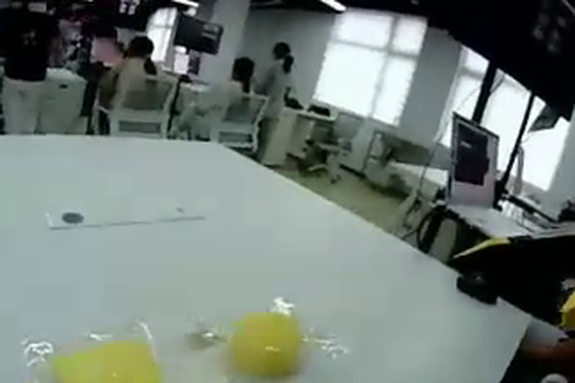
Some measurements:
> How wide must the gripper open to fit around the round yellow block seen at x=267, y=343? No need to be exact.
8 centimeters
> For this photo, is the square yellow block seen at x=112, y=378 or the round yellow block seen at x=267, y=343 closer to the camera?
the square yellow block
